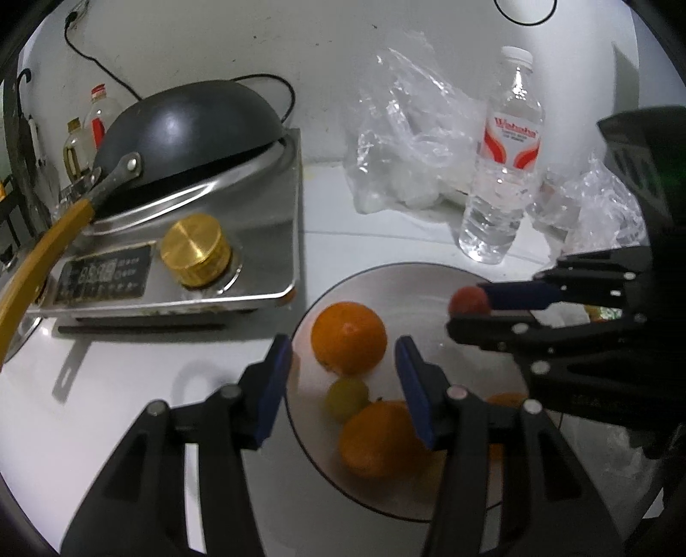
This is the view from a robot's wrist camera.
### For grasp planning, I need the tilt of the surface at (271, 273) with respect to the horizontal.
~16°

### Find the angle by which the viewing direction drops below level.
~42°

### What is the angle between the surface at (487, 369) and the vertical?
~88°

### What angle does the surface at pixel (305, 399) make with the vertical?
~60°

